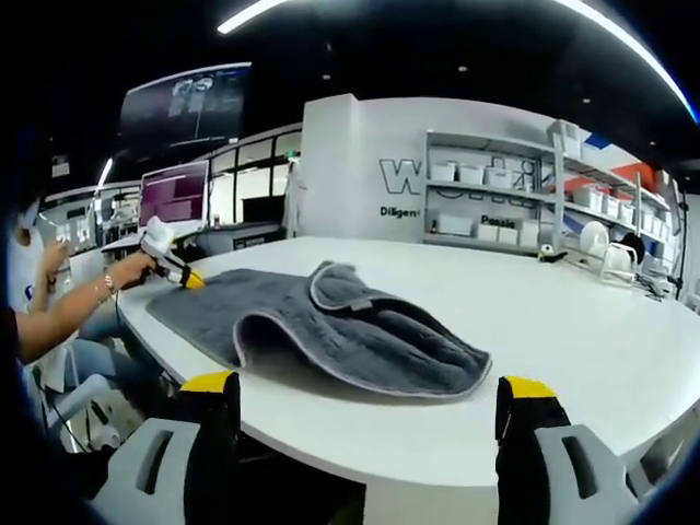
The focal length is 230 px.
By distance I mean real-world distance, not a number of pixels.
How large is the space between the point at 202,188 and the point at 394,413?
874mm

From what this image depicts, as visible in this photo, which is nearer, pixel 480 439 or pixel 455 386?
pixel 480 439

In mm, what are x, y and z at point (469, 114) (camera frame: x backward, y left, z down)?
(-2243, -1390, -2071)

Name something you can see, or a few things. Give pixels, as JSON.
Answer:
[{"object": "bench", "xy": [569, 328]}]

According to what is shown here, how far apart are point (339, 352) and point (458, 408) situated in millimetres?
135

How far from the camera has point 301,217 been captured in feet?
9.838

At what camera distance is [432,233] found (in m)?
2.433

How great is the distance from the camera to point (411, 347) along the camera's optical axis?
0.792 feet

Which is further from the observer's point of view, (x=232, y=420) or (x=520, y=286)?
(x=520, y=286)

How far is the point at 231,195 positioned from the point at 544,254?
17.123 ft

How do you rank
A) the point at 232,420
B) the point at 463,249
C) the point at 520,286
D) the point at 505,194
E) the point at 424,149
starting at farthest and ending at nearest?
1. the point at 505,194
2. the point at 424,149
3. the point at 463,249
4. the point at 520,286
5. the point at 232,420

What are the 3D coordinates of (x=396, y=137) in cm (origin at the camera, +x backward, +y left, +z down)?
(-261.0, -43.7, -177.0)

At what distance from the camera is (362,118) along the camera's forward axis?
8.706 feet

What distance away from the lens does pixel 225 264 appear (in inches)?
26.68

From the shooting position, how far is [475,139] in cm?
196.1

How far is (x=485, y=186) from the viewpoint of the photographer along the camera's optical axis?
199.7cm

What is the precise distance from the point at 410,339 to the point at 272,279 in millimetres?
368

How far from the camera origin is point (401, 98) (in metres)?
2.432
